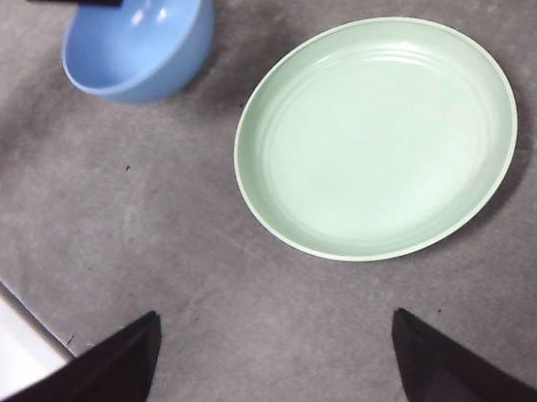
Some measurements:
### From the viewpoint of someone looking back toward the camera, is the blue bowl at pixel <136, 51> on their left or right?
right

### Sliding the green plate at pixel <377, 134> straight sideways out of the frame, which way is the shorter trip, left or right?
right

